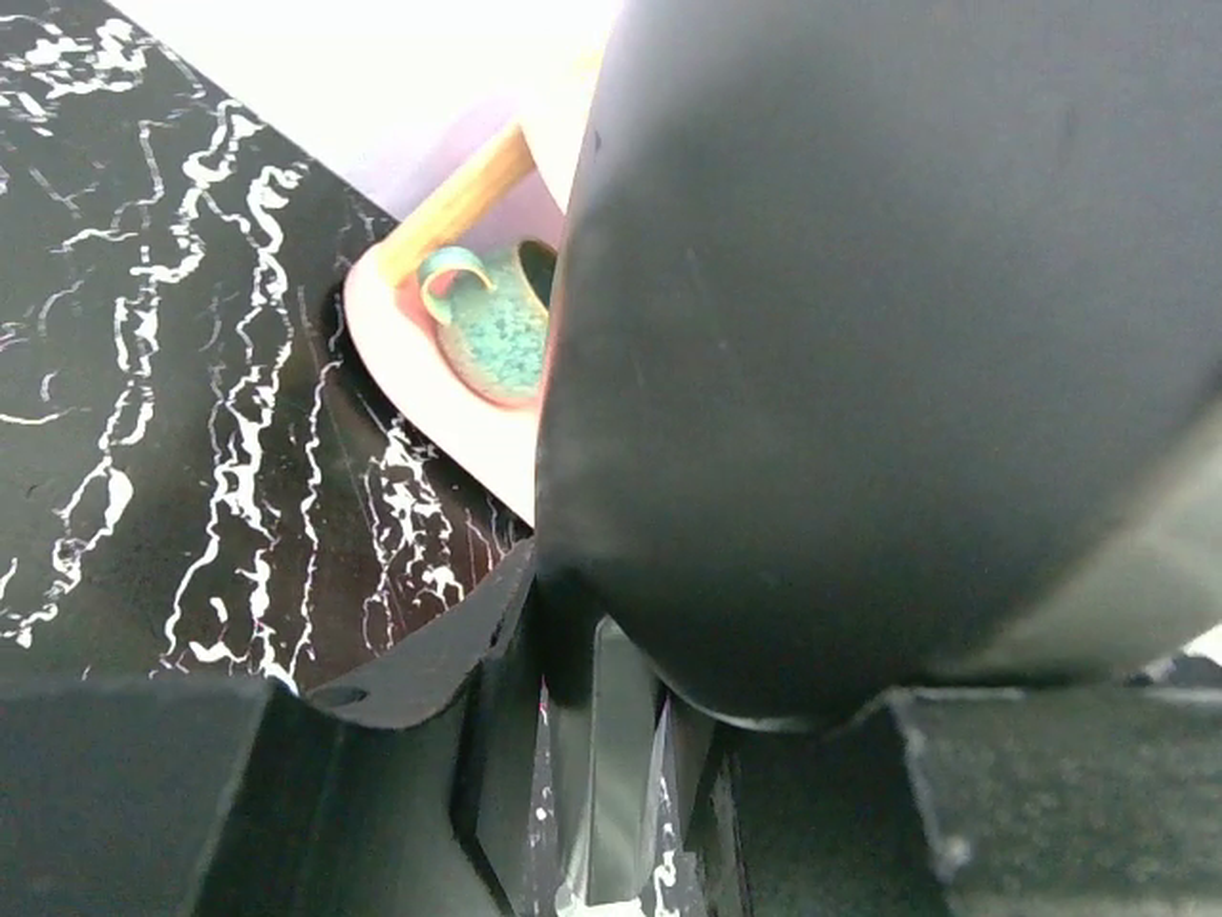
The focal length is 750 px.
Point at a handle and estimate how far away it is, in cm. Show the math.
Pixel: (503, 161)
Edge pixels: (438, 187), (471, 224)
Apparent span = sqrt((471 - 438)^2 + (224 - 187)^2) = 50 px
Actual span ≈ 3.0 cm
Distance from the camera = focal length * actual span / apparent span = 750 * 3.0 / 50 = 45.0 cm
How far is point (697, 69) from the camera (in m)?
0.06
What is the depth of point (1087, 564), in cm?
4.6
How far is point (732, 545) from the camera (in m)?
0.06
